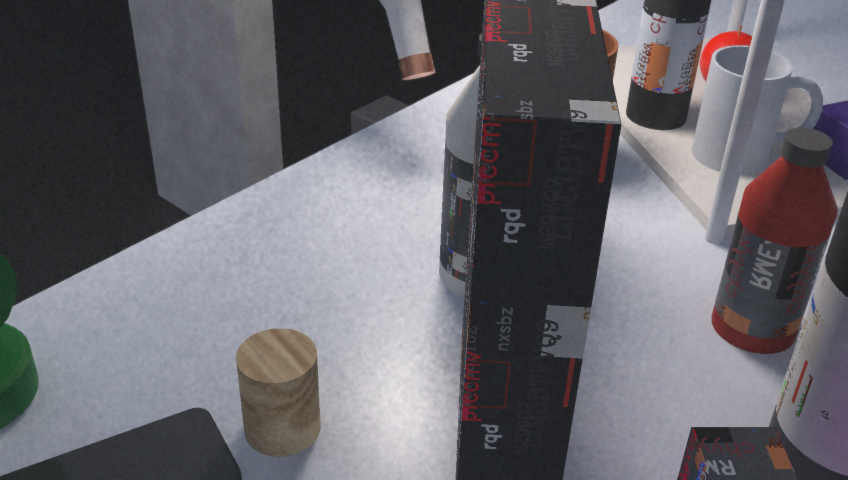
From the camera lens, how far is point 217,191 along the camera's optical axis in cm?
202.5

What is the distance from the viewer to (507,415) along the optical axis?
505 mm

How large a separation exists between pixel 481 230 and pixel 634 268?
0.391 meters

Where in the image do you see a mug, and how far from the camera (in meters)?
[767, 112], 0.863 meters

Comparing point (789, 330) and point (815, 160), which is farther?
point (789, 330)

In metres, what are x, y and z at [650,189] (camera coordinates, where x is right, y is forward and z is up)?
(0.206, 0.897, 0.046)

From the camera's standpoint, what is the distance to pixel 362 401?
0.671 meters

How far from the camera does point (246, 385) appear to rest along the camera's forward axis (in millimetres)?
601

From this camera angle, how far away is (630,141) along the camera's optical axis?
0.958m

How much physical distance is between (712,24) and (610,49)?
0.371m

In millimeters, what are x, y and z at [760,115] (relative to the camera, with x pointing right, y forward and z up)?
(294, 863, 109)

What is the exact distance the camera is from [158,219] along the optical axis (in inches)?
84.19

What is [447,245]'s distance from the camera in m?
0.752

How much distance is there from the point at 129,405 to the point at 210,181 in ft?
4.612

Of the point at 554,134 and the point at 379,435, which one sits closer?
the point at 554,134

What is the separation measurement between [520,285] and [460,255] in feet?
0.951

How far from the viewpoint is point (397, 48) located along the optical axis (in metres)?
0.874

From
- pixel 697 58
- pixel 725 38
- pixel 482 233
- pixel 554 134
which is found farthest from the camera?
pixel 725 38
